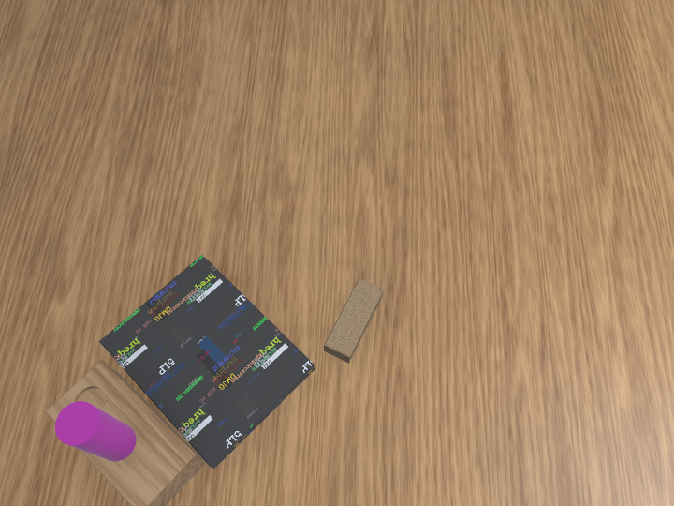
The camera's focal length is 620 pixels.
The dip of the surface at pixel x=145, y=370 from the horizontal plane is 0 deg.
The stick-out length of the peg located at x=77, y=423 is 6.7 cm.
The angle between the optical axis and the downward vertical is 25 deg.
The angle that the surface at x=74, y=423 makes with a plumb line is 90 deg.
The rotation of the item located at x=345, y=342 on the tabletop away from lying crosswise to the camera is 63 deg.
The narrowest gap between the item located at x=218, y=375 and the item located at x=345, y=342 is 1.4 cm.
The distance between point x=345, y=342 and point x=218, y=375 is 9.0 cm.
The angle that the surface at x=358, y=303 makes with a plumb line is 90 deg.
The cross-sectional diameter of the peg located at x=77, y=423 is 2.3 cm.
